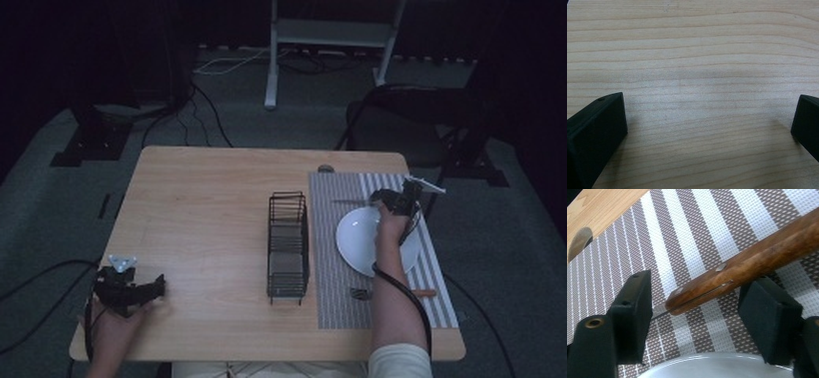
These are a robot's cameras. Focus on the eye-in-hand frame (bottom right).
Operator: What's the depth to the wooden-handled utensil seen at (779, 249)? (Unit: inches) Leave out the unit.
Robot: 2.8
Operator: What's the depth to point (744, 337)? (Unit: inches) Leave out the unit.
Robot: 4.3
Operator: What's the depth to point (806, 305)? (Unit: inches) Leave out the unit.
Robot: 3.8
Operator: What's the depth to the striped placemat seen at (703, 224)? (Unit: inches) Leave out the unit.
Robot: 5.4
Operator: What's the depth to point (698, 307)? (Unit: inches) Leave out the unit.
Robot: 5.0
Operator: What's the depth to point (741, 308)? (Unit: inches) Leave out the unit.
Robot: 3.6
